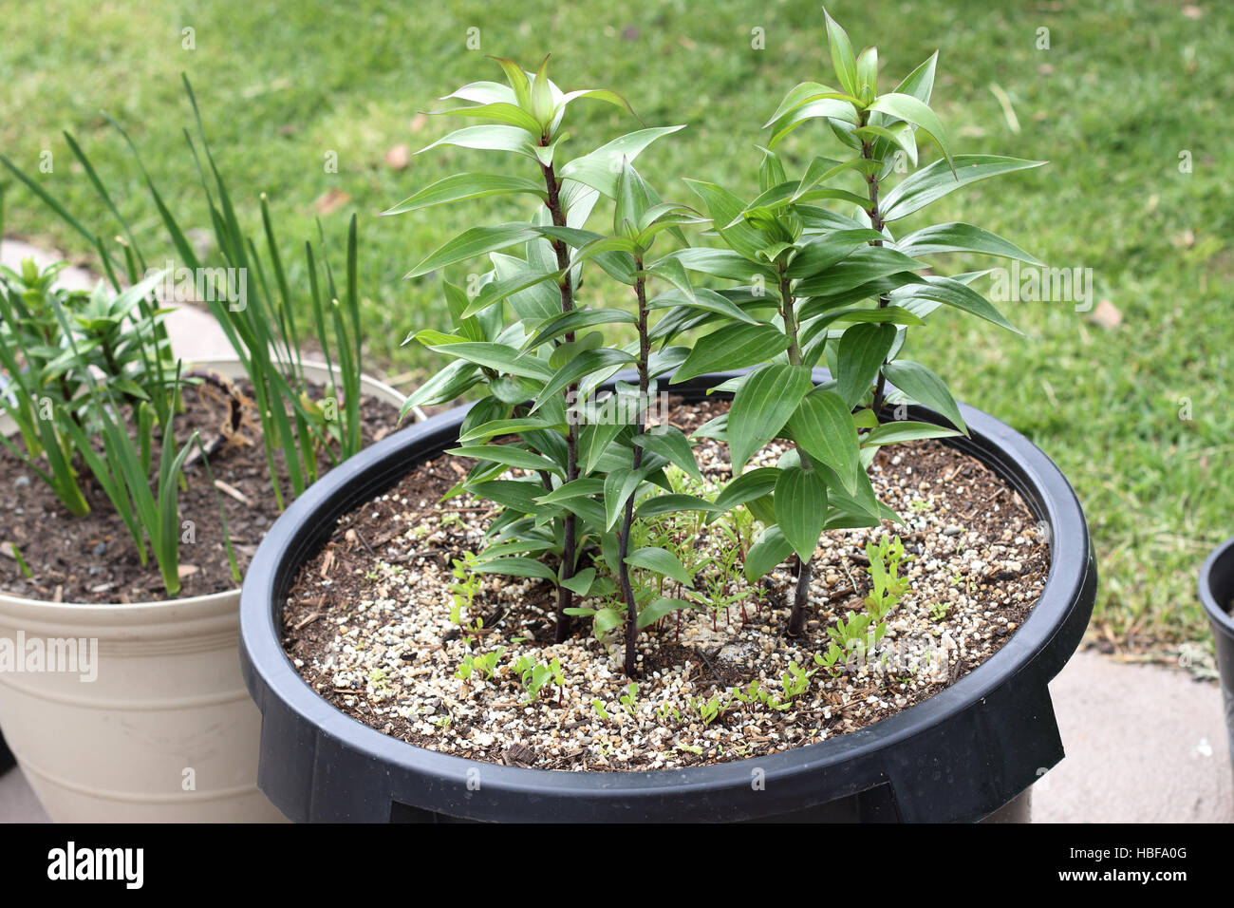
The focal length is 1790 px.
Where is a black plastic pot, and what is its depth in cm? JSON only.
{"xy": [796, 784], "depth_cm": 97.1}
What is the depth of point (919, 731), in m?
0.993
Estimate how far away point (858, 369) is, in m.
1.035
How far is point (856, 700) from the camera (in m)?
1.090
